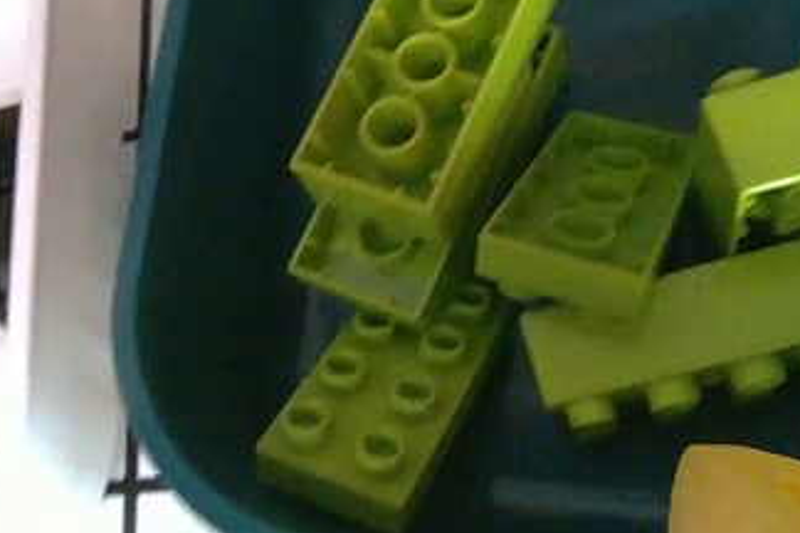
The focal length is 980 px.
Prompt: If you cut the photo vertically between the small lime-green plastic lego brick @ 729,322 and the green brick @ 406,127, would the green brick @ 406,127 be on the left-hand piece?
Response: yes

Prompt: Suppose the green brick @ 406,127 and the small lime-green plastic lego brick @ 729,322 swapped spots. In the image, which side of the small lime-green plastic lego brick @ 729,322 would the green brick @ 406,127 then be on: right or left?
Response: right

